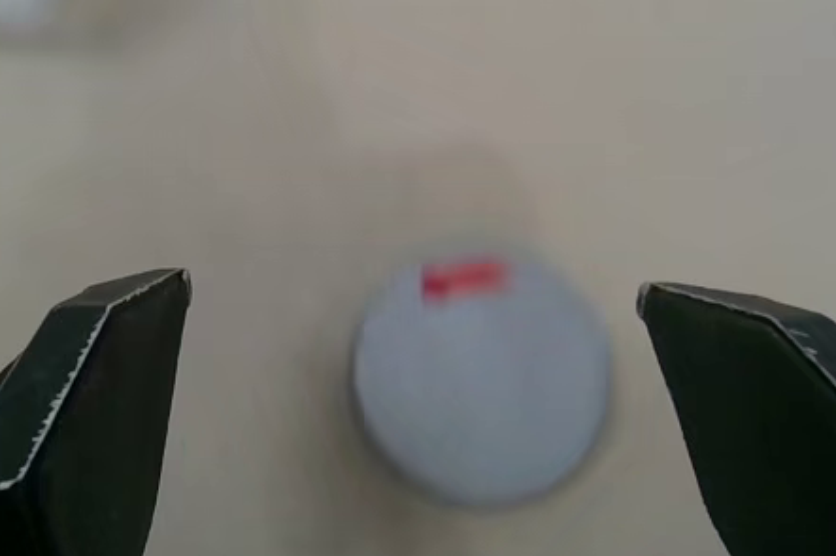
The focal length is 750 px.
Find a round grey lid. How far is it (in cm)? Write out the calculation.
Location: (482, 381)
Edge pixels: (353, 368), (611, 390)
Apparent span = √((611 − 353)² + (390 − 368)²) = 259 px
True span ≈ 4.6 cm
Distance from the camera = focal length × true span ÷ apparent span = 750 × 4.6 ÷ 259 = 13.3 cm
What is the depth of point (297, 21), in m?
0.17
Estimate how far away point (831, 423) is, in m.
0.07
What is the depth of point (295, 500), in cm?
12.1
